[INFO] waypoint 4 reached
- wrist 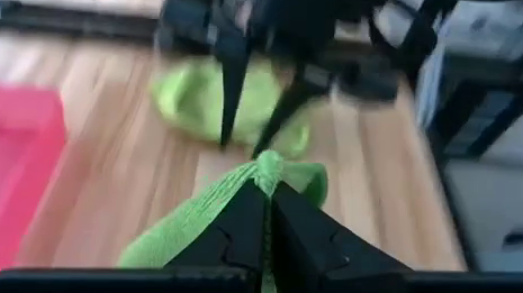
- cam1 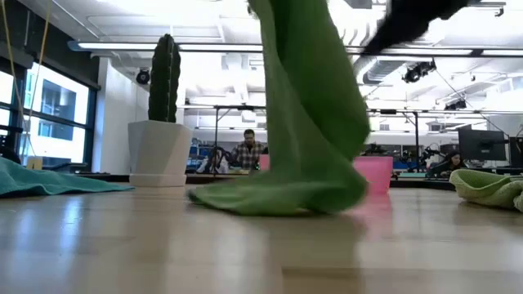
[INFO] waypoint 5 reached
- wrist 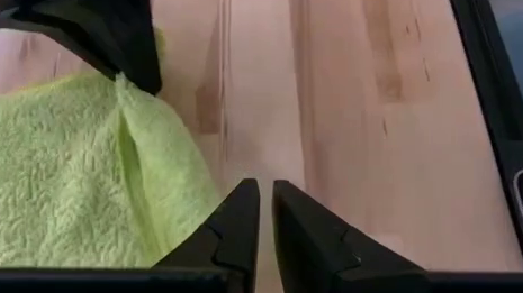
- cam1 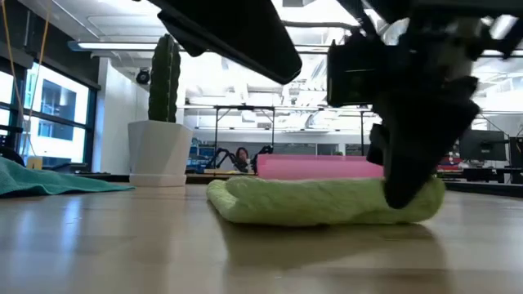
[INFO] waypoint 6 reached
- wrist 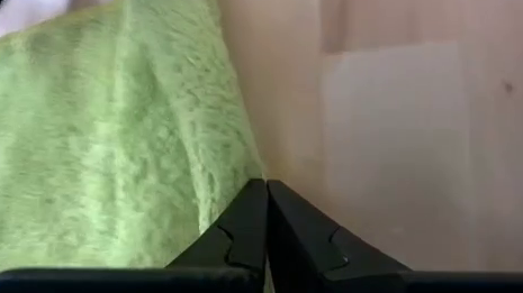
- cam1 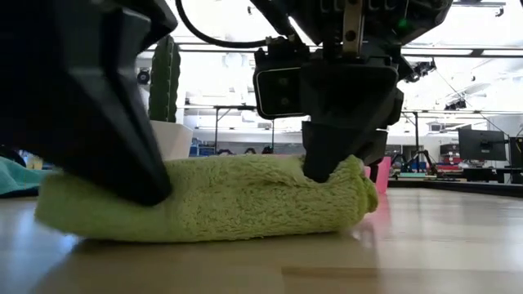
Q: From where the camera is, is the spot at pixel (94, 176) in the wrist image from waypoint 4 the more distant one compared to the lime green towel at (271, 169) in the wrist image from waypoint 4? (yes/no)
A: Yes
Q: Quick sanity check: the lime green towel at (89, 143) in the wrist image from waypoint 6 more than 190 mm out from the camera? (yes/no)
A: No
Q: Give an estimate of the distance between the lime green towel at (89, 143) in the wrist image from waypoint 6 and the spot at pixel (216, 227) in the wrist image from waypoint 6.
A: It's about 106 mm.
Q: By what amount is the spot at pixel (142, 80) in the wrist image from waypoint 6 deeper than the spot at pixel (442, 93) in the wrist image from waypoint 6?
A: That's about 32 mm.
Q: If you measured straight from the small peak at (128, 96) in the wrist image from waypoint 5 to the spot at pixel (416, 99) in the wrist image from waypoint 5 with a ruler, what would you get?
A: About 147 mm apart.
